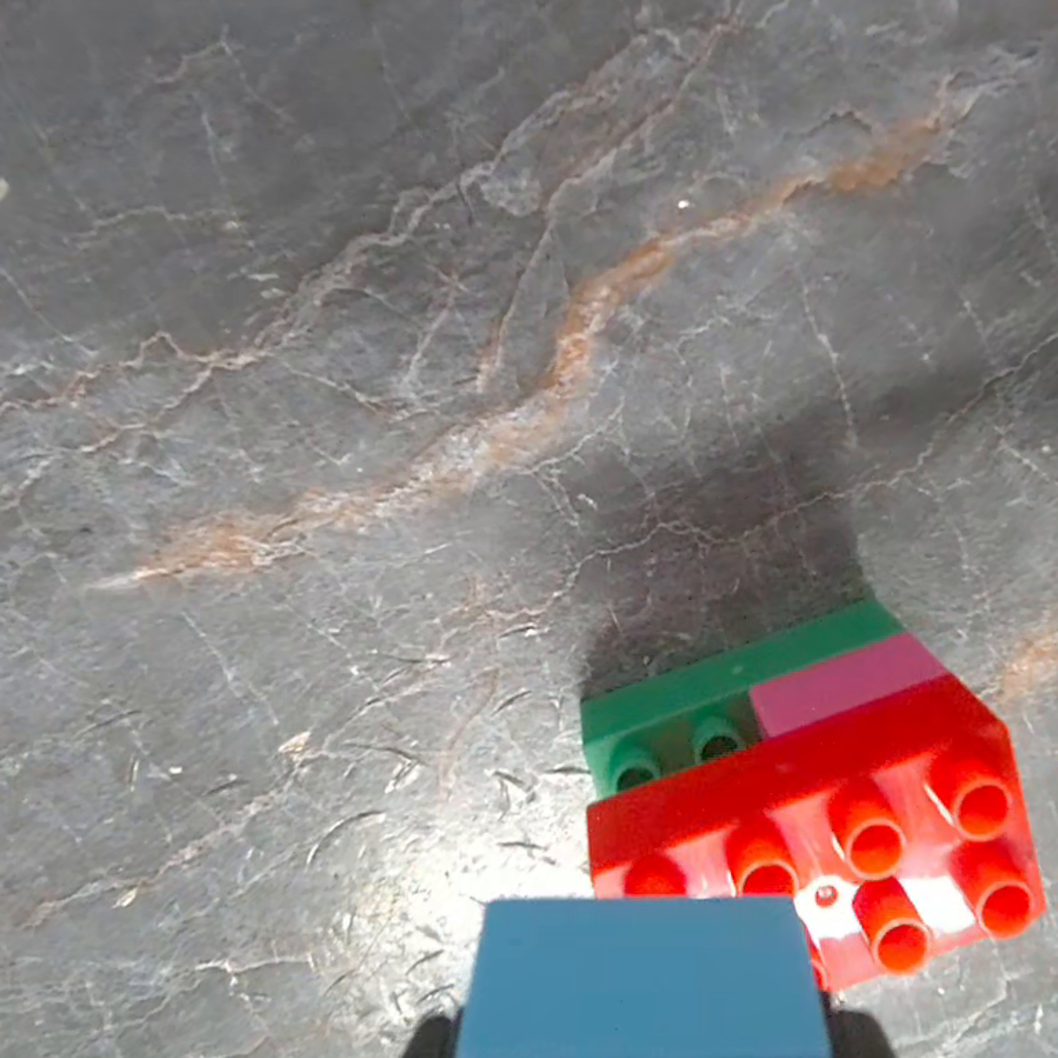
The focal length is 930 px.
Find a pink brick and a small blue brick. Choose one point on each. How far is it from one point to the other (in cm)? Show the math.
Pink brick: pixel (873, 672), depth ≈ 16.4 cm
Small blue brick: pixel (643, 1046), depth ≈ 8.3 cm
Difference in the image plane ≈ 4.7 cm
Depth difference = 16.4 − 8.3 = 8.1 cm
Straight-line distance = √(difference in the image plane² + depth difference²) = √(4.7² + 8.1²) = 9.4 cm
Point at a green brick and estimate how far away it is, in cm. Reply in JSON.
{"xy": [653, 724], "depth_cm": 17.3}
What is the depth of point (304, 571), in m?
0.17
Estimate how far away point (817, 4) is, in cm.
15.9
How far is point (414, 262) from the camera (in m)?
0.16
